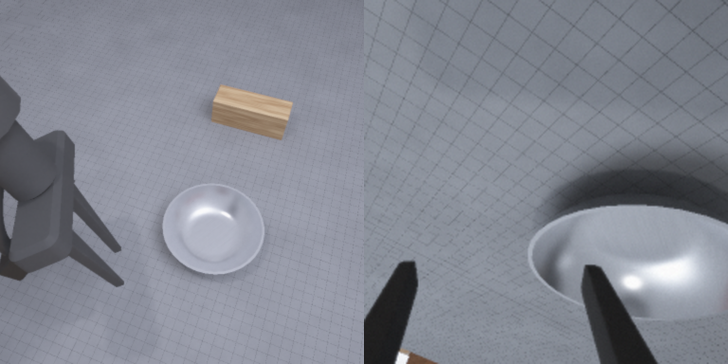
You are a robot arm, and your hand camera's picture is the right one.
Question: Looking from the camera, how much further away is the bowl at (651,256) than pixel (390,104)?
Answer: around 70 millimeters

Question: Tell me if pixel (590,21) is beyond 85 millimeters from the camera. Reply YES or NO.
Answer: YES

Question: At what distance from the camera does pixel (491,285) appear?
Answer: around 346 millimeters

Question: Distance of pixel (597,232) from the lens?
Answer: around 242 millimeters

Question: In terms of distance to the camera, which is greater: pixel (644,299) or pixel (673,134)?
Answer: pixel (644,299)

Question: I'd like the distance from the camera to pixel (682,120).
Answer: around 172 millimeters

